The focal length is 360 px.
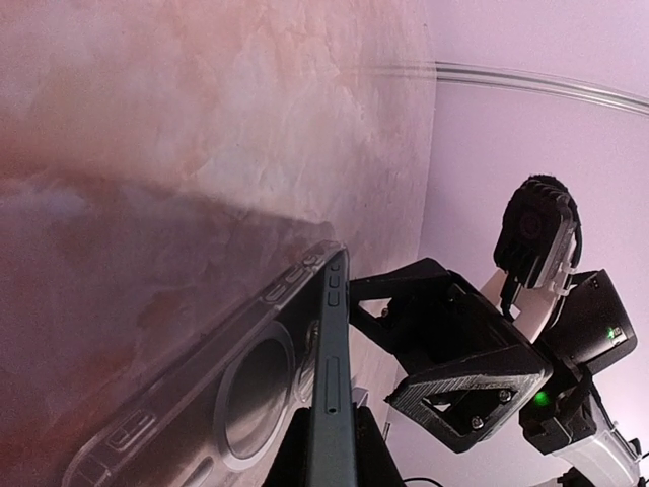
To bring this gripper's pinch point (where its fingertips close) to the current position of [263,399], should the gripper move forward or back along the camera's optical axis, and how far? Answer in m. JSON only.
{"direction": "forward", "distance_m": 0.029}

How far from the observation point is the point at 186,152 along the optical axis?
0.075m

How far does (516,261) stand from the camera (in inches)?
6.92

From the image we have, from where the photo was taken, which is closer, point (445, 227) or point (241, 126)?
point (241, 126)

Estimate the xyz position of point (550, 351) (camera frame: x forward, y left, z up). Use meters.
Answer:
(0.225, -0.169, -0.081)

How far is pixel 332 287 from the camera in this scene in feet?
0.437

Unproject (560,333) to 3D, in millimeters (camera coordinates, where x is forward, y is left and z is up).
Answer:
(221, -174, -66)

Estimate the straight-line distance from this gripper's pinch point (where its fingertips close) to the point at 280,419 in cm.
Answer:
5.6

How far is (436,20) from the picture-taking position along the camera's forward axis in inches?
17.74

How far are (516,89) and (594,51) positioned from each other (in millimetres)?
205

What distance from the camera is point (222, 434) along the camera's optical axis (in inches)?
3.92

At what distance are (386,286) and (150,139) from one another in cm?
15.8

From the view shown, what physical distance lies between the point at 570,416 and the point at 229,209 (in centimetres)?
27.8

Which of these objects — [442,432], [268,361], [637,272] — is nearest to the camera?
[268,361]

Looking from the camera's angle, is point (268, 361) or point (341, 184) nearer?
point (268, 361)

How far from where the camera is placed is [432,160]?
657 mm

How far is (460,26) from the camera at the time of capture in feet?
1.487

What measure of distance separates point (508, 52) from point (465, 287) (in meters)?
0.497

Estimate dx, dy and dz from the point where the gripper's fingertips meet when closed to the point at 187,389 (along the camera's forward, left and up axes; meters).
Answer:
(-0.011, 0.037, 0.013)

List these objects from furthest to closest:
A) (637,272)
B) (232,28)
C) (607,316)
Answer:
(637,272) > (607,316) > (232,28)

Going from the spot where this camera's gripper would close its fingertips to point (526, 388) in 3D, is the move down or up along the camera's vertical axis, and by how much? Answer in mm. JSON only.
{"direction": "down", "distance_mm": 20}

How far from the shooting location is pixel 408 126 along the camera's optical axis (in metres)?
0.340

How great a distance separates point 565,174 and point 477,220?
0.664ft

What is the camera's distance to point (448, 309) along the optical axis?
216mm

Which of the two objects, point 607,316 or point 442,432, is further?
point 607,316

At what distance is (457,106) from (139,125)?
0.694 metres

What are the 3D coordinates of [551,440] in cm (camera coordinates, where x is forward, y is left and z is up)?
(21.7, -18.1, -15.7)
